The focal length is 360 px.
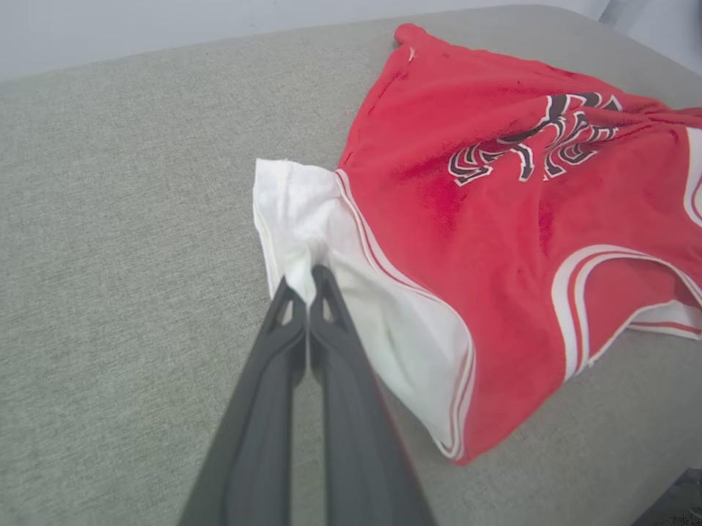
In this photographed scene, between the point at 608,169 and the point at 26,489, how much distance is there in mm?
385

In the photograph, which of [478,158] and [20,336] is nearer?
[20,336]

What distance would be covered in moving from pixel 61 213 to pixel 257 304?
138 millimetres

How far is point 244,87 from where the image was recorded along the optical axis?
0.300 m

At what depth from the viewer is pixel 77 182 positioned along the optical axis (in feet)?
0.718

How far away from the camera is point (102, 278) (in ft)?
0.607

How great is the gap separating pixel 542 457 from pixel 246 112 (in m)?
0.296

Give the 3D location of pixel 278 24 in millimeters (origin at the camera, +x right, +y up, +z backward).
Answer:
(-119, 399, -572)

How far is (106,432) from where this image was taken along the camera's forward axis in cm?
15.0

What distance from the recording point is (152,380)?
16.4cm

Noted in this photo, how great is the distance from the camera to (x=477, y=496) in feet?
0.564

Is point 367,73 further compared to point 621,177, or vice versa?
point 367,73

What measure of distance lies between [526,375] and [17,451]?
0.236 metres

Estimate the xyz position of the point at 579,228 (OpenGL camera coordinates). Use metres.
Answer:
(0.152, 0.023, -0.248)

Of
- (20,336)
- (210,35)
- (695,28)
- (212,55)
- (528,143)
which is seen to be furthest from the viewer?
(695,28)

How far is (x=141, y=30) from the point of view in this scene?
47.8 centimetres

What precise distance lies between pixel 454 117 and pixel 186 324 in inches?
9.75

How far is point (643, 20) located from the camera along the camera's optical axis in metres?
0.924

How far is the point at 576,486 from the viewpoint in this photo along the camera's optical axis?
0.614 ft

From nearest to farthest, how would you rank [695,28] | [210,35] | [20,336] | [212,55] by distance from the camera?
1. [20,336]
2. [212,55]
3. [210,35]
4. [695,28]

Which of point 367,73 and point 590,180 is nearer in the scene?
point 590,180

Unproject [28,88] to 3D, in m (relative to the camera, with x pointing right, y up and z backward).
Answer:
(-0.286, 0.156, -0.282)

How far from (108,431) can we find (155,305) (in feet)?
0.201
